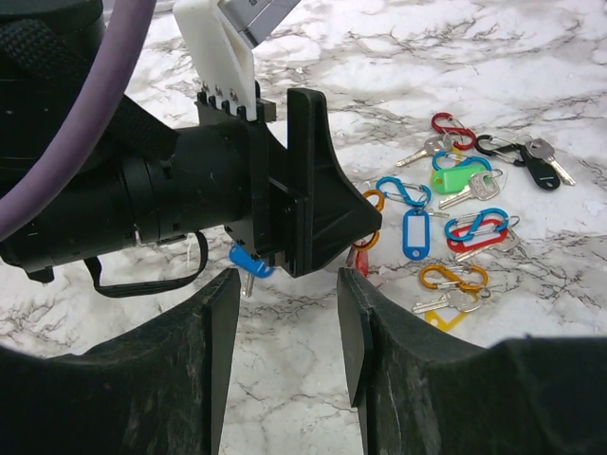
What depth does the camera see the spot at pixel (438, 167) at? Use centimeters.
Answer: 34 centimeters
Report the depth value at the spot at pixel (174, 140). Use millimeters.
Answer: 171 millimeters
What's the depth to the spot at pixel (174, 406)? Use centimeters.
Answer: 7 centimeters
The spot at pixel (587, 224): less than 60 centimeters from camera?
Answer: yep
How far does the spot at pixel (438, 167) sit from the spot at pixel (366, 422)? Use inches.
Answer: 11 inches
